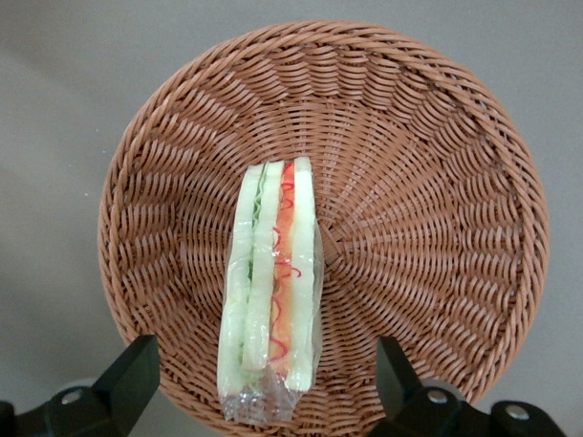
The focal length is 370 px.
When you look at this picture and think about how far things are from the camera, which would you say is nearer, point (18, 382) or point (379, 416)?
point (379, 416)
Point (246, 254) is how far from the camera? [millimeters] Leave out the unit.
217
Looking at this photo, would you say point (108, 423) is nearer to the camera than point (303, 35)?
Yes.
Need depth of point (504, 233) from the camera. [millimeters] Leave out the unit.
242
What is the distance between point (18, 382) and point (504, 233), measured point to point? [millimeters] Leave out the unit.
421
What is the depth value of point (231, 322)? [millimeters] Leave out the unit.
193
